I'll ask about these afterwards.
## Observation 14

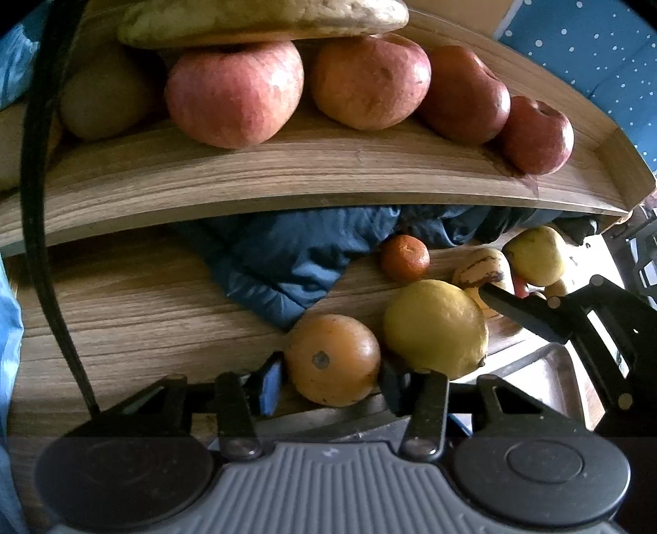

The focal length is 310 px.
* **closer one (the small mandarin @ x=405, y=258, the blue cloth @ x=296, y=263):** the blue cloth
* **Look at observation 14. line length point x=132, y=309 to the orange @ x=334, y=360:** 5.0 in
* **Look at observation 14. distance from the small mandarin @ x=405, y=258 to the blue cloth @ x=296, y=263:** 2.8 in
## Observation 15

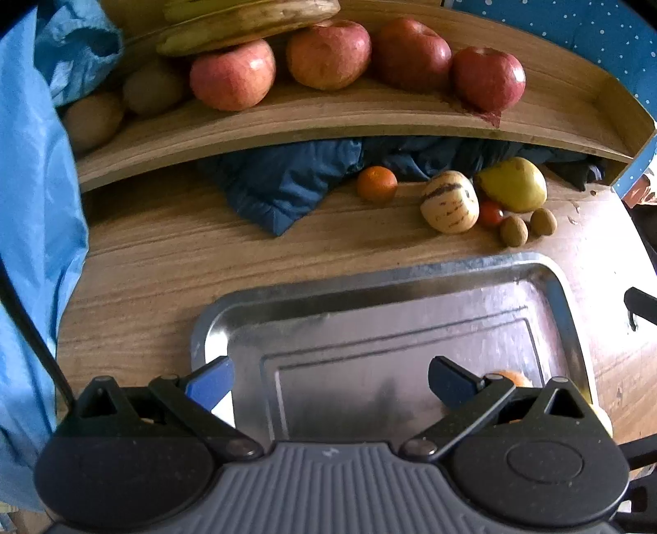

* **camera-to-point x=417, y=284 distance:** 8.1 in
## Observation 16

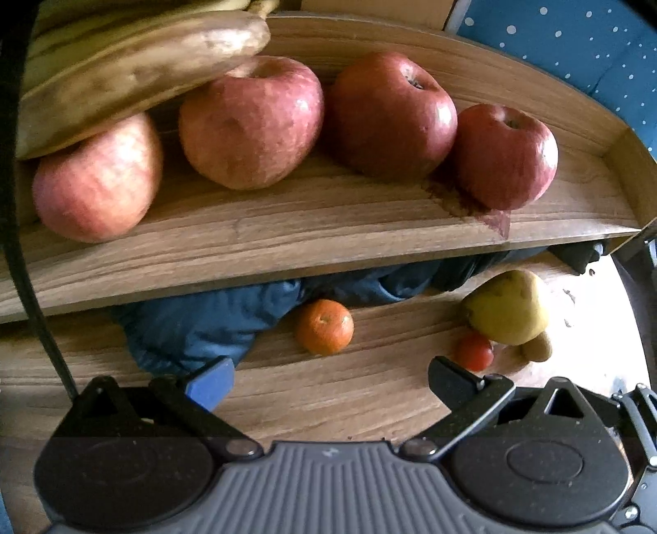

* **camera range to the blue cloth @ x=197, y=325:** 5.5 in
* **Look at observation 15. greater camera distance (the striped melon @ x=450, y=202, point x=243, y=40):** the striped melon @ x=450, y=202
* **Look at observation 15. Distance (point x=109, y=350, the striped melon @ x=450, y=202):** 11.2 in
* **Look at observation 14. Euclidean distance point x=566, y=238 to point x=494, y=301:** 9.7 in
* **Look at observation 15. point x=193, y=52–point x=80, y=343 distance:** 9.6 in
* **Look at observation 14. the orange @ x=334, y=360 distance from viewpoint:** 4.8 in
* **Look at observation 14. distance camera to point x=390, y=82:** 4.7 in
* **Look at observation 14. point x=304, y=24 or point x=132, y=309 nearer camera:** point x=304, y=24
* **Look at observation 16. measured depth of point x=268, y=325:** 6.1 in
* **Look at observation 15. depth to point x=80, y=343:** 7.5 in
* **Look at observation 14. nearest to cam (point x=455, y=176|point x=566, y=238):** point x=455, y=176
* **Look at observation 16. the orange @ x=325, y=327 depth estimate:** 6.5 in
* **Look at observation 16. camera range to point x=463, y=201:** 6.3 in
